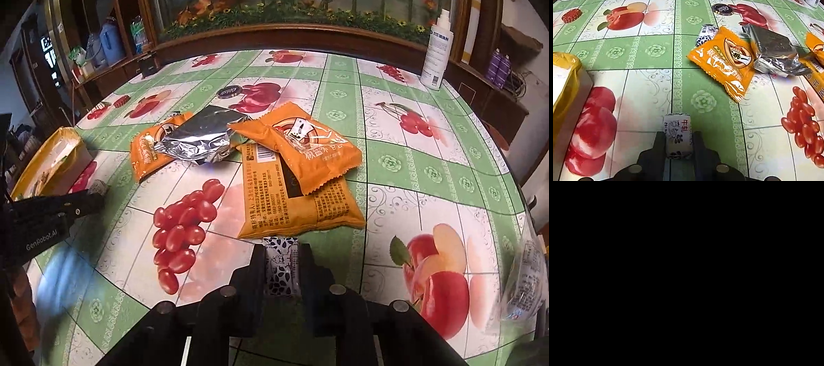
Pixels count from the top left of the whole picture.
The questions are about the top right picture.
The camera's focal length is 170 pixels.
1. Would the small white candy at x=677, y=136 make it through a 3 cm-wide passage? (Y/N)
Y.
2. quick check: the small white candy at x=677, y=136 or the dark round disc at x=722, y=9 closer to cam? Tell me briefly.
The small white candy, I think.
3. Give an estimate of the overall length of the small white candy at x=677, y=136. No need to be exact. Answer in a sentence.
It's 3 cm long.
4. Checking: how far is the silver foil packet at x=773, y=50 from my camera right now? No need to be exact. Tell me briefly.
Maybe 15 cm.
